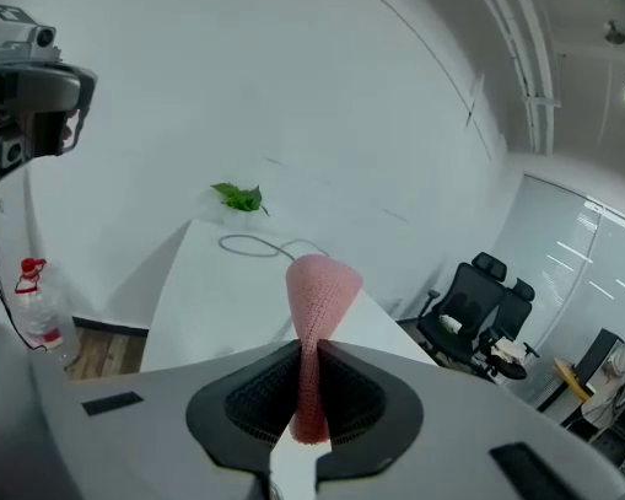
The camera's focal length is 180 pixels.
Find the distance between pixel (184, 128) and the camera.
0.524 m.
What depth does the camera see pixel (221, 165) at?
0.637 m.
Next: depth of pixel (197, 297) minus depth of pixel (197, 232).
-0.239 m.
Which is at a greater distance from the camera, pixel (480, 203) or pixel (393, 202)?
Pixel (480, 203).
